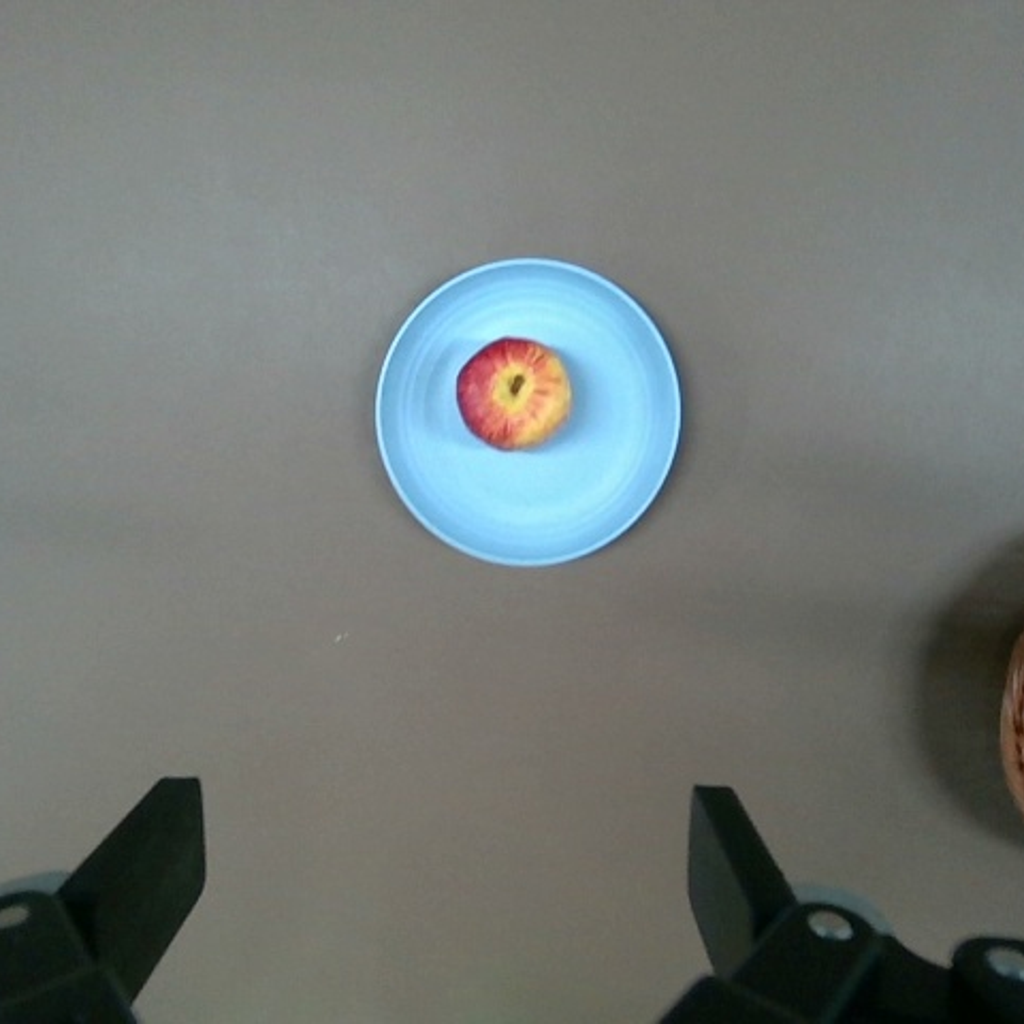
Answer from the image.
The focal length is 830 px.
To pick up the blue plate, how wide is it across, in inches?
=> Probably around 7.8 inches.
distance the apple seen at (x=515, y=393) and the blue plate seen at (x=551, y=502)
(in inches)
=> Around 3.7 inches, point to point.
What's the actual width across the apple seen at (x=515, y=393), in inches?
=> Maybe 2.7 inches.
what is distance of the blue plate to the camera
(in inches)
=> Around 22.3 inches.
